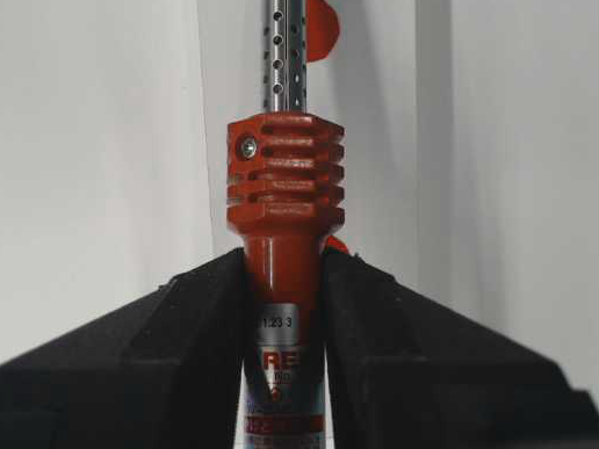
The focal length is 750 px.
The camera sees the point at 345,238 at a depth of 19.9 cm.
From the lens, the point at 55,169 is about 20.9 cm away.
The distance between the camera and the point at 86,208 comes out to 21.0 cm.
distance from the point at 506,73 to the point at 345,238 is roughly 6.4 cm
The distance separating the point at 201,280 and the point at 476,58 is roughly 12.0 cm.
